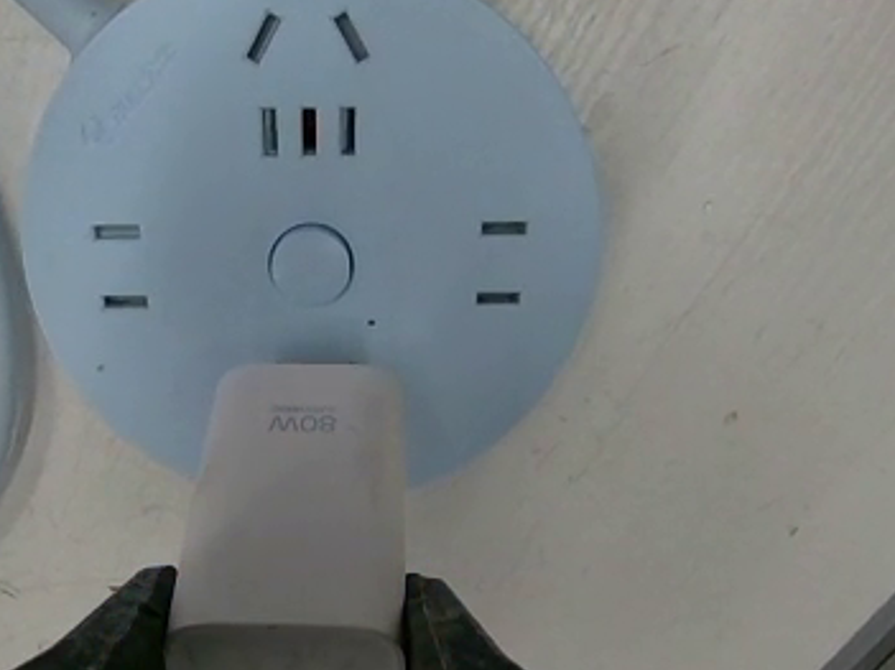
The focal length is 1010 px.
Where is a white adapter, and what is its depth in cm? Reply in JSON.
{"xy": [284, 622], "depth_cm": 12.6}
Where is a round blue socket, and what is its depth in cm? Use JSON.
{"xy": [307, 156], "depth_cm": 16.3}
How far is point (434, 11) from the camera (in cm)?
15.2
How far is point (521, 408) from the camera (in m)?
0.188
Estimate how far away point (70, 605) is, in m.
0.251
